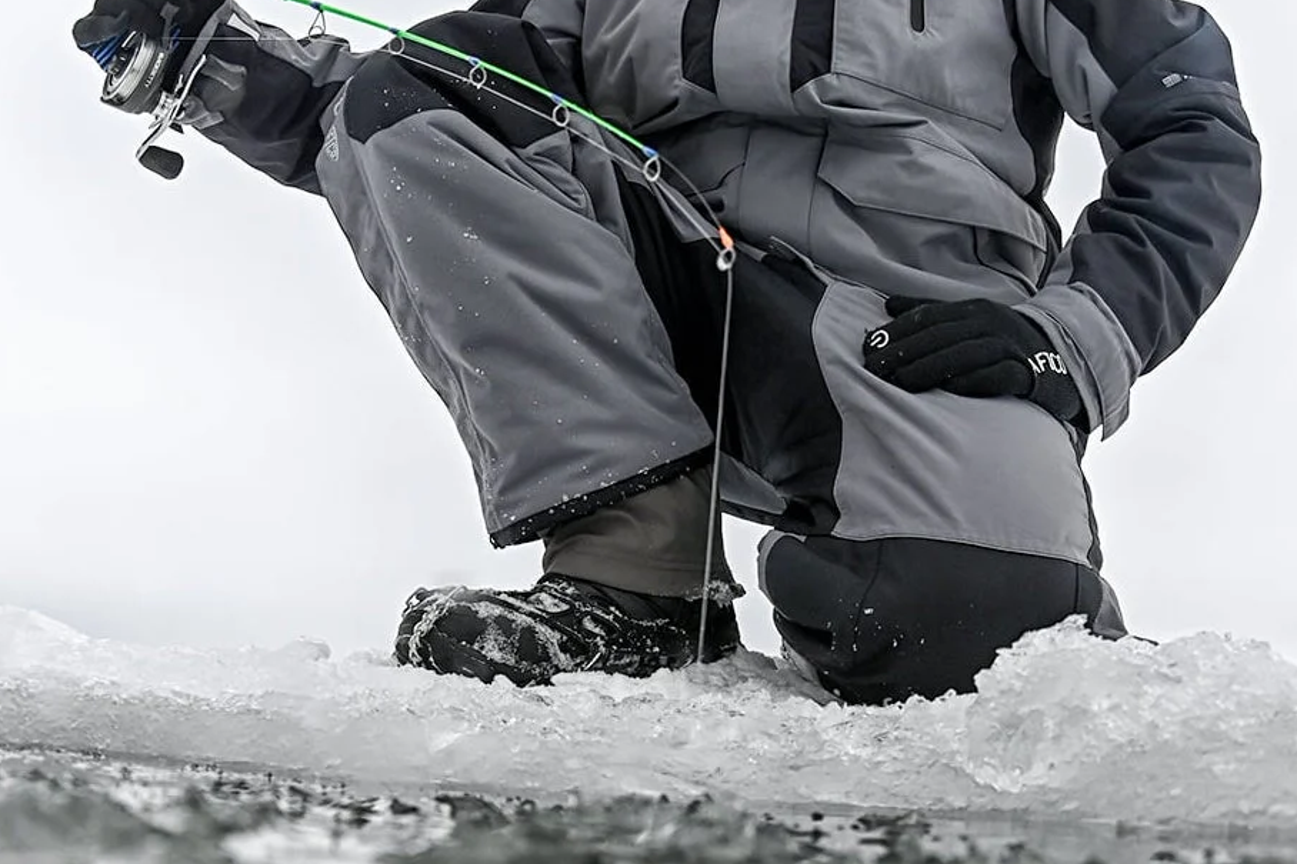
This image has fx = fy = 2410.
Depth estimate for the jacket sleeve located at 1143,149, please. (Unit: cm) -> Roughly 236.3 cm.
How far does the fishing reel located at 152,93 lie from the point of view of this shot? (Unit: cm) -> Roughly 238.7 cm.
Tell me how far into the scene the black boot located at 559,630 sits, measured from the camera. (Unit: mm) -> Roughly 2118 mm.
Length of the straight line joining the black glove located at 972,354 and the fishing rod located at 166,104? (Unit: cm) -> Roughly 85.0 cm.
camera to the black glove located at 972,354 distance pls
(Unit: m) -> Roughly 2.170 m.
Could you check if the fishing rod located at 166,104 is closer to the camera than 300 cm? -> Yes.
